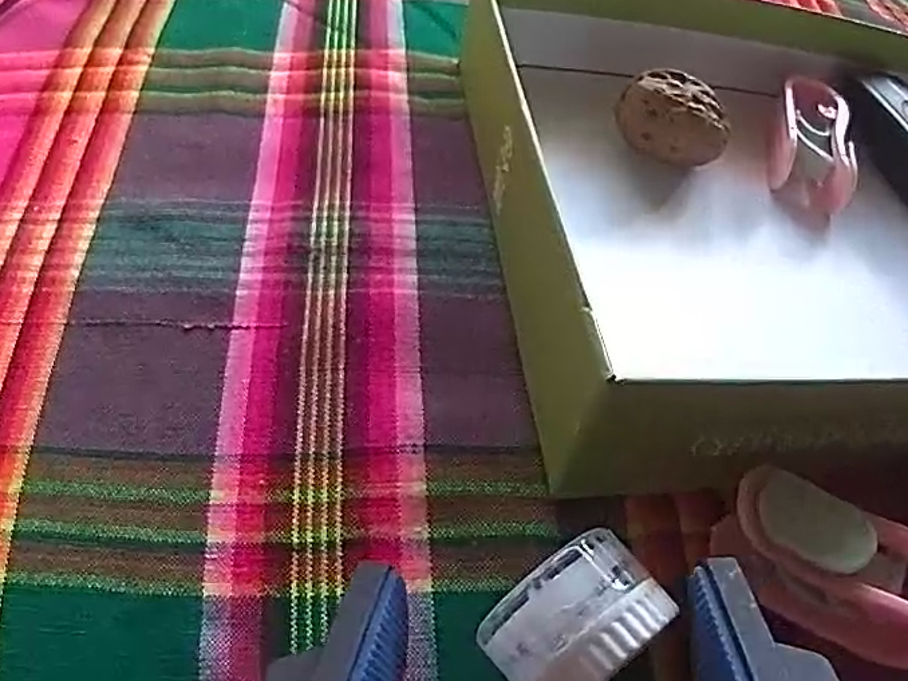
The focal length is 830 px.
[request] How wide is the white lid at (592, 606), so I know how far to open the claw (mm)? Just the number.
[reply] 18
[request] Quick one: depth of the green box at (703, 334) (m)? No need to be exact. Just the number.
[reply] 0.18
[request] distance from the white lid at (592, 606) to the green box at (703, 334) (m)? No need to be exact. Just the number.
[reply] 0.09
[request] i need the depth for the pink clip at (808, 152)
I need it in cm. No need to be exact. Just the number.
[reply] 22
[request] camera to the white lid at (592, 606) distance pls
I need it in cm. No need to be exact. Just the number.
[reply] 11
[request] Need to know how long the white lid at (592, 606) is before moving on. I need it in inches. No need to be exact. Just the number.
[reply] 1
